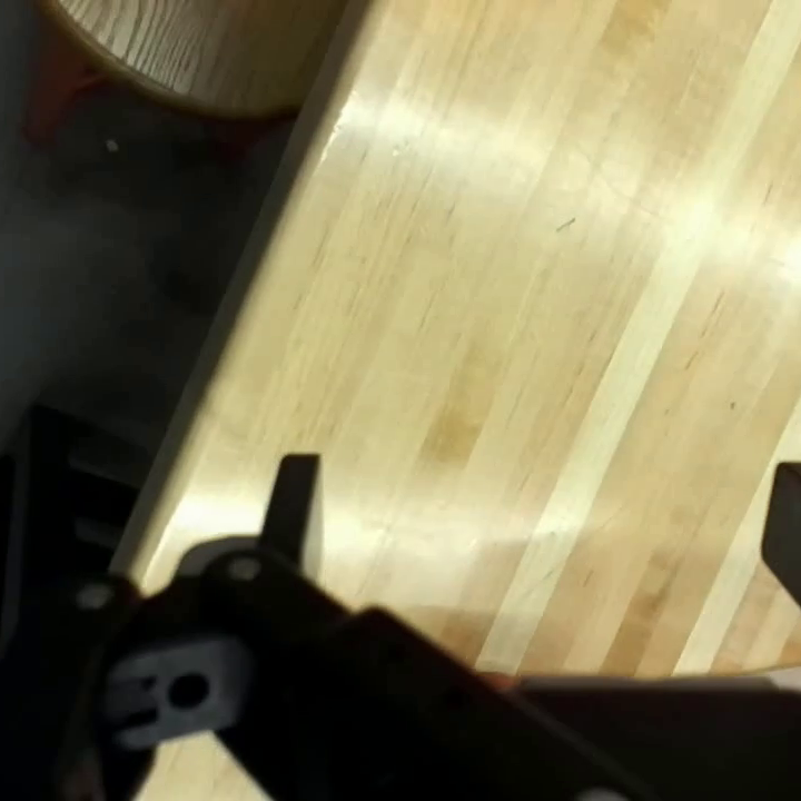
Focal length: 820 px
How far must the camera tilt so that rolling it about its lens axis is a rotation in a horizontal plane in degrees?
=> 27
